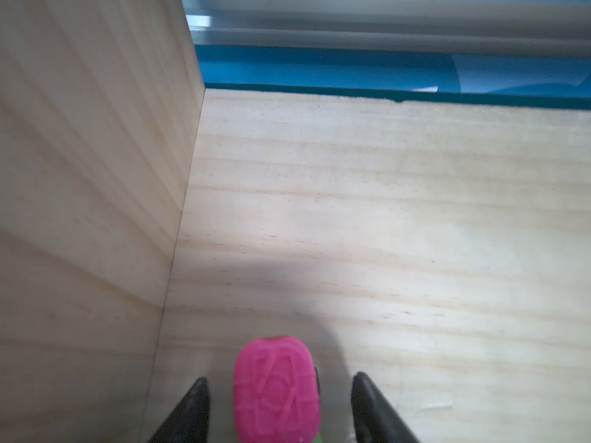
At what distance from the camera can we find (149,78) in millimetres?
90

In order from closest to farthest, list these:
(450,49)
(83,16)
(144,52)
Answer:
(83,16) → (144,52) → (450,49)

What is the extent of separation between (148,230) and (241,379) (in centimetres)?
6.0

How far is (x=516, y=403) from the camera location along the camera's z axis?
10.0 centimetres

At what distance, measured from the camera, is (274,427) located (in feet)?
0.208

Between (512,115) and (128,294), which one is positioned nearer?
(128,294)

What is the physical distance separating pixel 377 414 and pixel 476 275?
8.3cm

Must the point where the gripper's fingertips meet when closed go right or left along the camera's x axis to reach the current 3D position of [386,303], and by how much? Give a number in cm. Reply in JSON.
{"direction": "right", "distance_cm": 4.7}

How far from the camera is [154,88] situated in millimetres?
92

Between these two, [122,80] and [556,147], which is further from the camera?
[556,147]

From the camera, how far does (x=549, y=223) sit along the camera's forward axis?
13.4 cm

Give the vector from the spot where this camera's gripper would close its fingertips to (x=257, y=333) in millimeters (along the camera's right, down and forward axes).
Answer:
(-9, -15, 11)

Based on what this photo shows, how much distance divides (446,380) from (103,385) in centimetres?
12.4

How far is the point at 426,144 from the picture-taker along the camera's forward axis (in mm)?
148

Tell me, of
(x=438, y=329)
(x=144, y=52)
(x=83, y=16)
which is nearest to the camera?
(x=83, y=16)

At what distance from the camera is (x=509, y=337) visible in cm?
11.0

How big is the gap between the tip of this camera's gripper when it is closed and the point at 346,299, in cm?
4.4

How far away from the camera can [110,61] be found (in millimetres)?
70

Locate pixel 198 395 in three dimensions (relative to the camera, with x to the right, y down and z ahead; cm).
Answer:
(-3.2, 5.4, 7.6)

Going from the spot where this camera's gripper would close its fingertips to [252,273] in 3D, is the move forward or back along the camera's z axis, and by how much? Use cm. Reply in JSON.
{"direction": "forward", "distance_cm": 2.1}

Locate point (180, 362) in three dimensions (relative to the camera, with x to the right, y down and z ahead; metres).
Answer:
(-0.046, 0.053, 0.093)

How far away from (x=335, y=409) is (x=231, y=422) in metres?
0.040

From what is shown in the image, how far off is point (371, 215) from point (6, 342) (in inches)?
5.04

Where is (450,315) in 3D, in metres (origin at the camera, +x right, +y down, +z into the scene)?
(0.068, 0.039, 0.111)

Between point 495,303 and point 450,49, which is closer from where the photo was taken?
point 495,303

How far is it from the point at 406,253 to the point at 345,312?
0.134 feet

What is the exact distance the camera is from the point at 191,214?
11.9 centimetres
